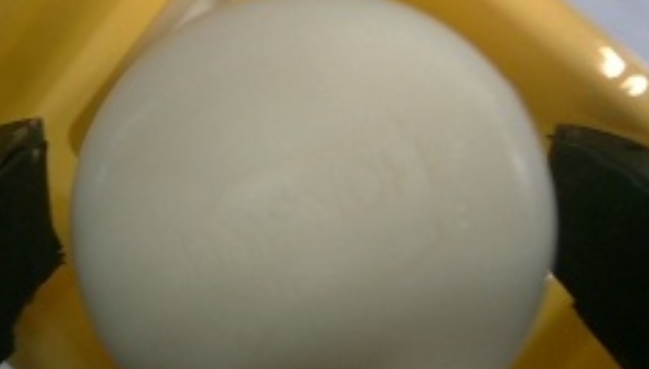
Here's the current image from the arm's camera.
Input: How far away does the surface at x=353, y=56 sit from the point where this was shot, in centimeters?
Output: It's about 7.1cm away.
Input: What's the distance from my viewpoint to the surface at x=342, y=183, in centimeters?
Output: Maybe 6.9cm.
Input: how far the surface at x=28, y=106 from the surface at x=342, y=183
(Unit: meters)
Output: About 0.068m, straight-line.
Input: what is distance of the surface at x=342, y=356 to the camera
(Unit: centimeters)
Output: Estimated at 7.1cm.
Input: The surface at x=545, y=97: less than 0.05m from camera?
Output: No.
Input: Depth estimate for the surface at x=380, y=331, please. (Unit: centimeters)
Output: It's about 7.2cm away.
